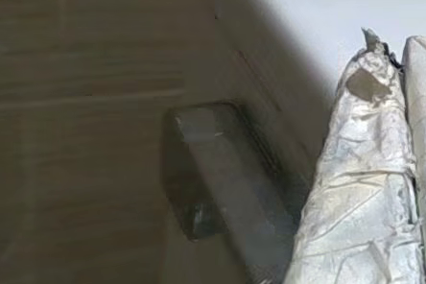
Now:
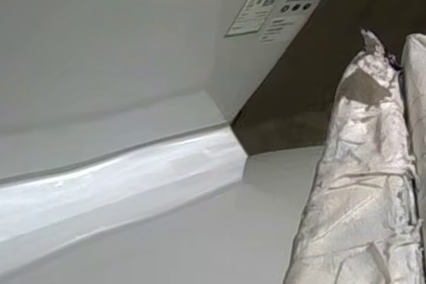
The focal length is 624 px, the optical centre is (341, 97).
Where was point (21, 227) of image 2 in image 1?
out of view
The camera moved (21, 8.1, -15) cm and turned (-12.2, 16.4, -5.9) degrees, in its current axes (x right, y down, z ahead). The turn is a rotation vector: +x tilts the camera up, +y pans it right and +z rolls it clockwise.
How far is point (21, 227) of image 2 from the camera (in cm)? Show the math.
Match in image 1: out of view, so can't triangulate
Estimated depth ≈ 57.5 cm
